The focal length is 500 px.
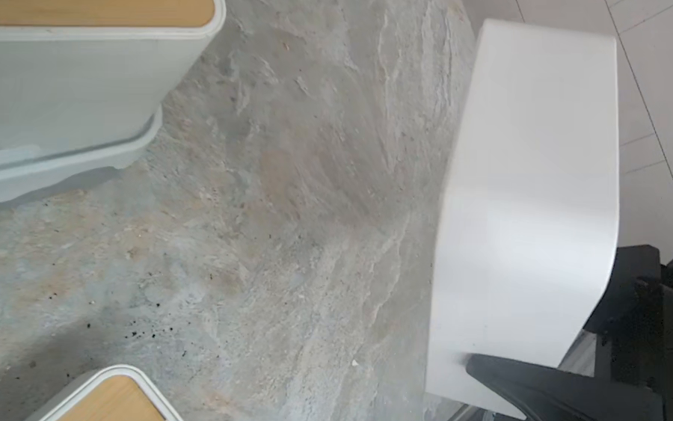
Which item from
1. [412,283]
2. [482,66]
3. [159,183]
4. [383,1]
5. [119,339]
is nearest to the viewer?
[482,66]

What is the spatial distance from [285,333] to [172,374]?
0.305 ft

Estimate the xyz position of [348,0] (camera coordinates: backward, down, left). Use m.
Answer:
(-0.583, -0.233, -0.017)

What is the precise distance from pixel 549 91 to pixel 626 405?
128 mm

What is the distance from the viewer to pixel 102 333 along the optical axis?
384 mm

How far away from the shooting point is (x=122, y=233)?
403 mm

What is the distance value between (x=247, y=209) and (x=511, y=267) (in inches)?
12.33

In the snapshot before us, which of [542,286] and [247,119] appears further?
[247,119]

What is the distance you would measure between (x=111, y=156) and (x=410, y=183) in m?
0.330

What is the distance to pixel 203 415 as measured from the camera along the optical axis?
0.408 m

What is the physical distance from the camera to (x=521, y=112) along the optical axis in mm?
189

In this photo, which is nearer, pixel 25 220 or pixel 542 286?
pixel 542 286

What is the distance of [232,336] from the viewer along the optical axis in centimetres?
43.1

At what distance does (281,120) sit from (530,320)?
0.349m

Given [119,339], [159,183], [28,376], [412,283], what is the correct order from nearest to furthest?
[28,376]
[119,339]
[159,183]
[412,283]

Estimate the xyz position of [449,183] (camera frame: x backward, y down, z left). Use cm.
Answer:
(-18.2, -0.9, -4.2)

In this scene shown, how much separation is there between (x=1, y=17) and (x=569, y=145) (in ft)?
0.686

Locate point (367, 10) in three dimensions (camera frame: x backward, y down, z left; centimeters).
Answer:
(-59.5, -22.8, -3.9)

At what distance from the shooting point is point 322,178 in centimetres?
50.9

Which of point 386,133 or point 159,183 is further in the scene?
point 386,133

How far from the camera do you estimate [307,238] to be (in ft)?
1.594

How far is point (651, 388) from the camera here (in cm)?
20.4

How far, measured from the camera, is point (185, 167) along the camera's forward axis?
437 mm
